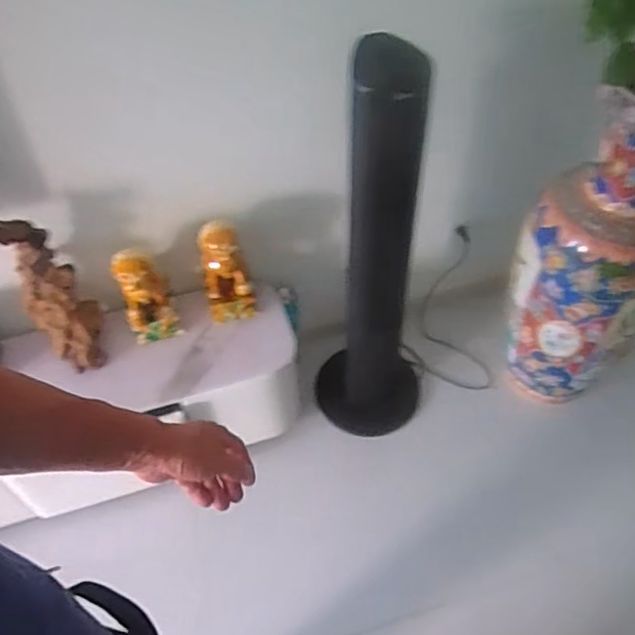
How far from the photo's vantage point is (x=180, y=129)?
114.0 cm

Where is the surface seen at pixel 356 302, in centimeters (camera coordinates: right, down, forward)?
(10.6, -4.0, 163.7)

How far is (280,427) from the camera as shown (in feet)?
5.272

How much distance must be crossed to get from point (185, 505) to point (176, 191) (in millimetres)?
766

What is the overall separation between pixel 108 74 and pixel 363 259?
2.438 ft

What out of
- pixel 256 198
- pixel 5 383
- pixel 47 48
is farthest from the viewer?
pixel 256 198

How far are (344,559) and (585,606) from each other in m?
0.543

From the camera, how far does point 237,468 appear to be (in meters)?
0.676

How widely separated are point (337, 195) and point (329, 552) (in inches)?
33.47

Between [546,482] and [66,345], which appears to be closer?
[66,345]

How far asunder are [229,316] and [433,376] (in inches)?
25.54

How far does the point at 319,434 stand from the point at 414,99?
0.961 m

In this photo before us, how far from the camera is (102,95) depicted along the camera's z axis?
3.477 feet

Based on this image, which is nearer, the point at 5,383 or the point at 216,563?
the point at 5,383

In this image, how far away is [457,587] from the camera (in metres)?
1.414

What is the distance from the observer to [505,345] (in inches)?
64.51

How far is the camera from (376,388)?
1.684 m

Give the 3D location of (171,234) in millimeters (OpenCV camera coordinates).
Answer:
(-333, -190, 1396)

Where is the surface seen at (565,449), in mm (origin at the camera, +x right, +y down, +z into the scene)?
(650, 344, 1600)

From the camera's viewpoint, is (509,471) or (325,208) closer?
(325,208)

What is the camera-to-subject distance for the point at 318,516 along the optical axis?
154.2cm

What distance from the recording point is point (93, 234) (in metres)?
1.338

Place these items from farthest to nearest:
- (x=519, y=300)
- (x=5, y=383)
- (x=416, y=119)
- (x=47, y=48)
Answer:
(x=519, y=300)
(x=416, y=119)
(x=47, y=48)
(x=5, y=383)
